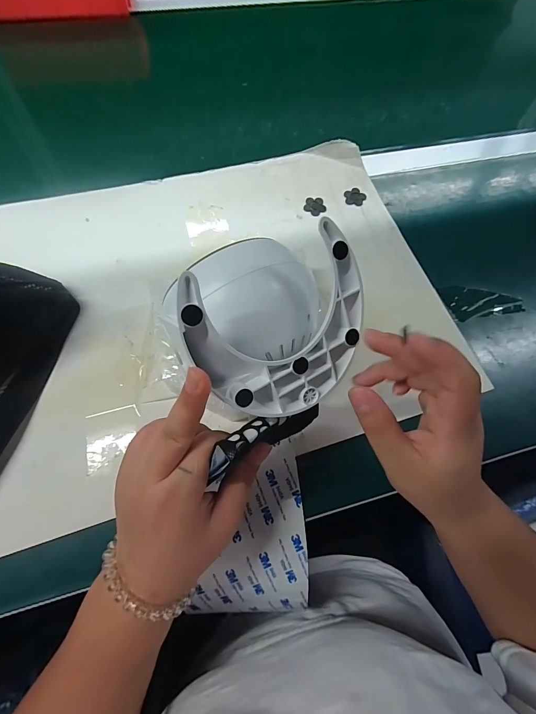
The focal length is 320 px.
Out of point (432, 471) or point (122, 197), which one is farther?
point (122, 197)

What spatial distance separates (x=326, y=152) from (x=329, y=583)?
0.500 meters

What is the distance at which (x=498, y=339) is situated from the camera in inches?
13.09

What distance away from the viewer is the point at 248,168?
15.53 inches

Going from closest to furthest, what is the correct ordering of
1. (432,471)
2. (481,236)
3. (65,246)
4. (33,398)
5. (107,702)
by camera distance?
(432,471), (107,702), (33,398), (65,246), (481,236)

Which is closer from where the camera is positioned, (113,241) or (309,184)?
(113,241)

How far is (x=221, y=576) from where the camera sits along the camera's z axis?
24.6 centimetres

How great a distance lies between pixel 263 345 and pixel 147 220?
0.816 feet

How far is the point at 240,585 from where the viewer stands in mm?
252

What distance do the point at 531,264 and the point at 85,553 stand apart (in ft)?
1.742

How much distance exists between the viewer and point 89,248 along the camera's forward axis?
1.127ft

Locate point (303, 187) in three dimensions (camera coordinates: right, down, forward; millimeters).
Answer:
(44, -206, 393)

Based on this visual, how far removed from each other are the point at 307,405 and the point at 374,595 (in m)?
0.251

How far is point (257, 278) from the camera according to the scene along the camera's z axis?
0.202m

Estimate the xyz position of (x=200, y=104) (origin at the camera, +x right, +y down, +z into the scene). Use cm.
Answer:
(-9.2, -34.5, 44.1)

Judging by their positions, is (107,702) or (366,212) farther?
(366,212)

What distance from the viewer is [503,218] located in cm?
39.2

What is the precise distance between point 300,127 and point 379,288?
0.898 ft

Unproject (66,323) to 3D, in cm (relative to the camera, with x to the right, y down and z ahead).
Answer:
(-18.6, -3.2, 30.1)

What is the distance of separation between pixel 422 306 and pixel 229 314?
231mm

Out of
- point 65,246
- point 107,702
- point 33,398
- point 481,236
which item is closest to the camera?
point 107,702

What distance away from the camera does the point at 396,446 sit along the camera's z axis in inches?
7.56

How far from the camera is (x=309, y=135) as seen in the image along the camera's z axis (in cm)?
44.2
